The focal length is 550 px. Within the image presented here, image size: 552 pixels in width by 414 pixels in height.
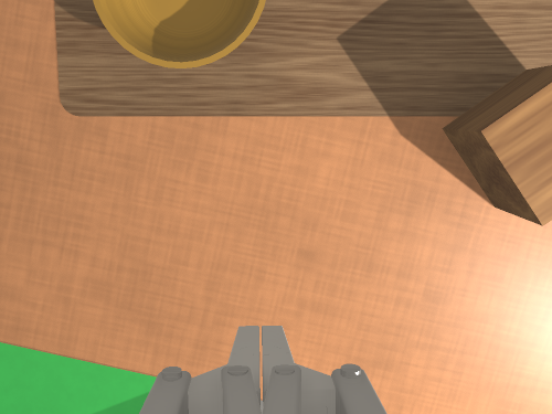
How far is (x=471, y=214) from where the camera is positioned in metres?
0.303

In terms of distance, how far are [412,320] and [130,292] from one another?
157mm

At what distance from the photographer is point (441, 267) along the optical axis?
0.308m

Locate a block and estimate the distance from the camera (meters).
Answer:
(537,140), 0.245 meters

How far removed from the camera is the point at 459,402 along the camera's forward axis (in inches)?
12.65

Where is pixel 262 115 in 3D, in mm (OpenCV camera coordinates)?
(-7, -48, 291)

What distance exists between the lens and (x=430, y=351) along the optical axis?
316 mm

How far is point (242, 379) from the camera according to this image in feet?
0.401

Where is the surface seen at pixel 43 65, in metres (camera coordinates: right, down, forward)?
(-0.121, -0.074, 0.283)

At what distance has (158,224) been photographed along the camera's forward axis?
0.299m

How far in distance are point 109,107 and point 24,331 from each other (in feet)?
0.444

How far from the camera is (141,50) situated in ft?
0.859

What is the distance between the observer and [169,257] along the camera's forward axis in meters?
0.302
